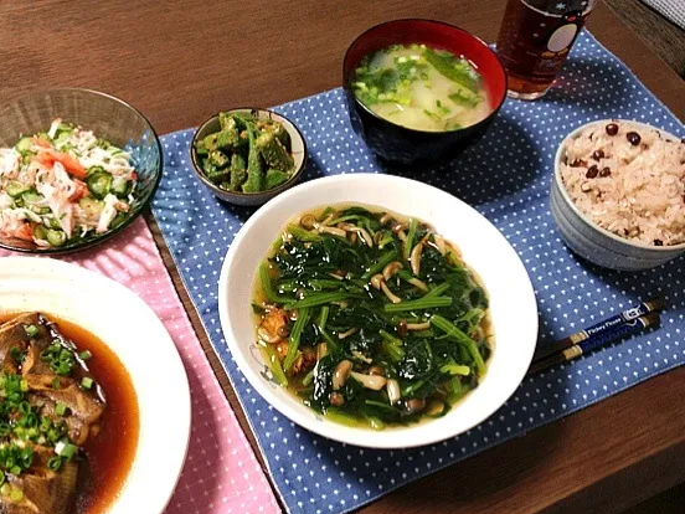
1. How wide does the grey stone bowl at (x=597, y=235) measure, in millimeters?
109mm.
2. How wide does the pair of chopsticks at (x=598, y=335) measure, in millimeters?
16mm.
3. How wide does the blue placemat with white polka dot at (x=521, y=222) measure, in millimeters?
379mm.
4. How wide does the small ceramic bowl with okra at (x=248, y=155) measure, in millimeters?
85mm.
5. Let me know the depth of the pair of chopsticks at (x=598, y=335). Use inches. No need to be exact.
28in.
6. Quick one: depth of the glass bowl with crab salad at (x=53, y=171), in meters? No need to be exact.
0.75m.
